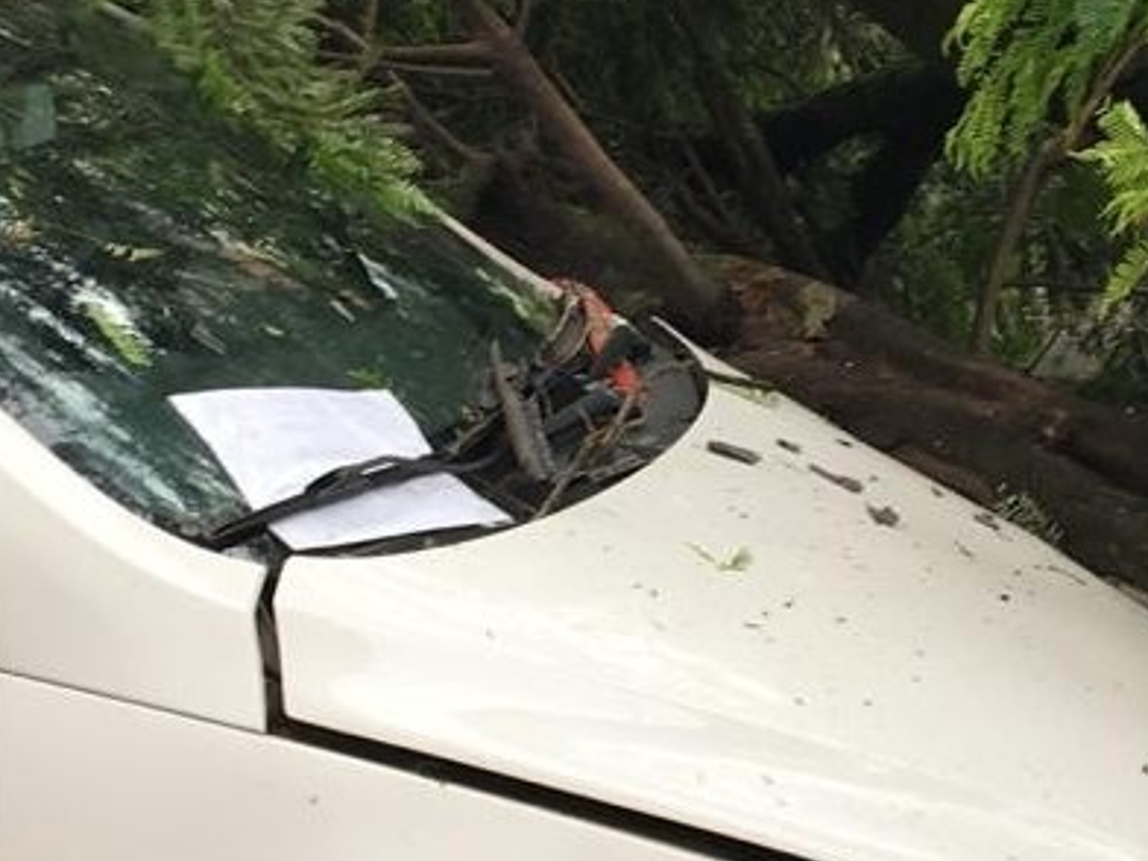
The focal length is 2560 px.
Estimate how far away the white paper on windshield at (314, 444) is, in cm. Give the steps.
Edge pixels: (172, 400), (512, 518)
True span ≈ 40.5 cm
Span in pixels = √((512 - 172)² + (518 - 400)²) = 360 px
Distance = focal length × true span / span in pixels = 2560 × 40.5 / 360 = 288.0 cm
